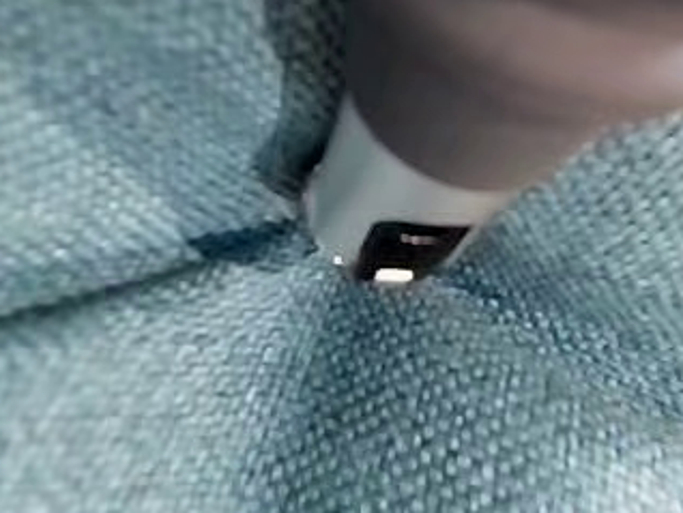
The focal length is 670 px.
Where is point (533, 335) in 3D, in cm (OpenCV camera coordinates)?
(2.7, 1.1, 9.2)

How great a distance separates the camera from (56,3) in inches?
2.73

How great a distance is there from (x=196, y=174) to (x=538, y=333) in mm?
51

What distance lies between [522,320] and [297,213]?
3.5 cm

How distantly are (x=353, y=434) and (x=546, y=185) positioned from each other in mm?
40

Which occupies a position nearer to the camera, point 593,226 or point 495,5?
point 495,5

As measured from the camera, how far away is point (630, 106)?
0.07 metres

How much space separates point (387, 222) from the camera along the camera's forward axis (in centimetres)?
8.6

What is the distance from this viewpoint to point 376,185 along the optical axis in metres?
0.08

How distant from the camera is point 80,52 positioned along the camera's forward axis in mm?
74

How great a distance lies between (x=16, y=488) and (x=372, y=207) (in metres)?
0.05

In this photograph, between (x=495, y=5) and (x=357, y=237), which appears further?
(x=357, y=237)

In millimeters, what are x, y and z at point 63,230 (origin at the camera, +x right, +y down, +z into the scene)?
(-34, -3, 85)

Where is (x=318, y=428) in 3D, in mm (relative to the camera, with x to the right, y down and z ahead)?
(-3, 22, 89)

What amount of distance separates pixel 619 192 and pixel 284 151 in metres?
0.04

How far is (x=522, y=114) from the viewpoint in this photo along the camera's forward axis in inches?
2.69

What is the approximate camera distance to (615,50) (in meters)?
0.06

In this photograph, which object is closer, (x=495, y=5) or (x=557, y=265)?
(x=495, y=5)

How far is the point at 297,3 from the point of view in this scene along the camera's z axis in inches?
2.86

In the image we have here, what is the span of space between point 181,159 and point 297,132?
15 mm

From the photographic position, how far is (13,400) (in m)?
0.08
